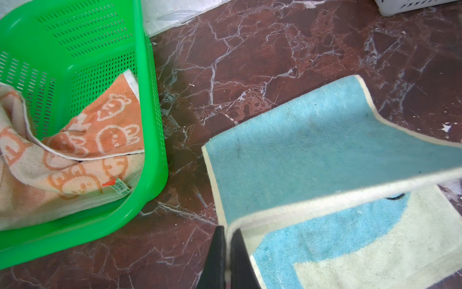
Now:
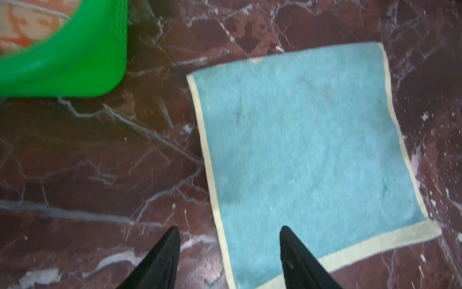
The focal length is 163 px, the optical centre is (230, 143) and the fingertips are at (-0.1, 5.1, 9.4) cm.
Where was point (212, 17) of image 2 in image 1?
[218, 112]
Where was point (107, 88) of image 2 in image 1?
[159, 191]
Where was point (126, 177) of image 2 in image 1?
[181, 256]
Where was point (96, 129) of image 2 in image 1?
[156, 222]
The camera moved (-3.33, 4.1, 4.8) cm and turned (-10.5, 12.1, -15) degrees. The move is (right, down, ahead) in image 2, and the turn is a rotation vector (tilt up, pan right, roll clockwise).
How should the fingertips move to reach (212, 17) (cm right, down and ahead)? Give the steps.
In image 1: (218, 112)
Lens distortion: small, but non-square pixels can throw off triangulation
Estimated depth ~ 20.7 cm
Right of the camera ~ -2.3 cm
Down from the camera ~ -15.1 cm
From the fingertips = (right, down, depth) - fingertips = (-2.3, -15.1, 20.7) - (-0.1, 5.1, 9.4) = (-2.2, -20.2, 11.3) cm
Would the fingertips close on that exact spot? no
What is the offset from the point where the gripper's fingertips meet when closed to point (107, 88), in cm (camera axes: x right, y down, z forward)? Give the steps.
In image 1: (159, 191)
Lens distortion: small, but non-square pixels can throw off triangulation
Estimated depth ~ 16.3 cm
Right of the camera ~ -12.3 cm
Down from the camera ~ -5.1 cm
From the fingertips = (right, down, depth) - fingertips = (-12.3, -5.1, 16.3) - (-0.1, 5.1, 9.4) = (-12.2, -10.2, 6.9) cm
Would the fingertips close on that exact spot? no
